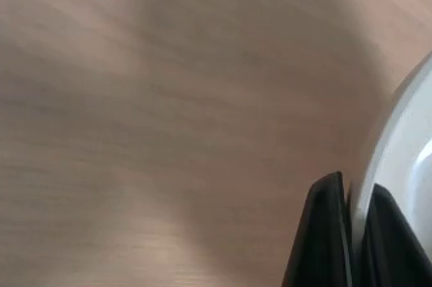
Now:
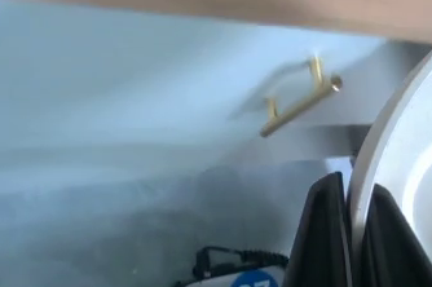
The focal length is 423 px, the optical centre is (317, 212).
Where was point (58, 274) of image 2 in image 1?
out of view
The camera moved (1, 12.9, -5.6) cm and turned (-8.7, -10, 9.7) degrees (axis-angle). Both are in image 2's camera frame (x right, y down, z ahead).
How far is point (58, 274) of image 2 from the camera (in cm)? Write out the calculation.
In image 1: out of view, so can't triangulate
Depth by eye ≈ 79.9 cm
